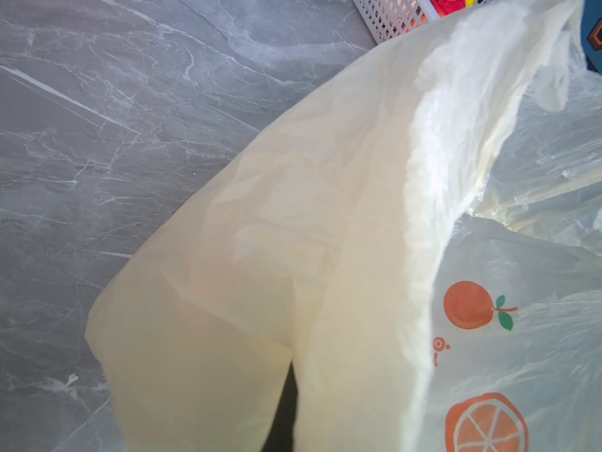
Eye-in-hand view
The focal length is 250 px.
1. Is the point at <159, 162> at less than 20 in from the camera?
Yes.
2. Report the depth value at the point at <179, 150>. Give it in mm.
267 mm.
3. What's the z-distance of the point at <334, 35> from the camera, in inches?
14 in.
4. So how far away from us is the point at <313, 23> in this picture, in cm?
36 cm.
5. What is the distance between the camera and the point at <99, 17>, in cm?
28 cm.
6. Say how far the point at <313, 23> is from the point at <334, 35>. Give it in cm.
3 cm.
